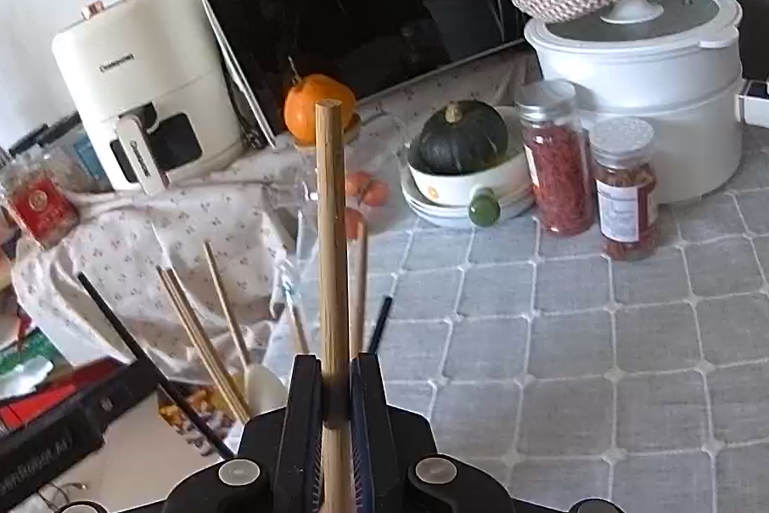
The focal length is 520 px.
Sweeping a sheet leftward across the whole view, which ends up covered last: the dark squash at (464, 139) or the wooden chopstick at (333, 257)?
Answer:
The wooden chopstick.
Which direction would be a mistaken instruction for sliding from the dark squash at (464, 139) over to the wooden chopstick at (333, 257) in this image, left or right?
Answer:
Right.
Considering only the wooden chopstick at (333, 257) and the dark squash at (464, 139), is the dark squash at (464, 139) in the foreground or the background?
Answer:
The background.
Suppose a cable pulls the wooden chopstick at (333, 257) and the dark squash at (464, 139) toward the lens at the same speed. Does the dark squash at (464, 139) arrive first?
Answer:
No.
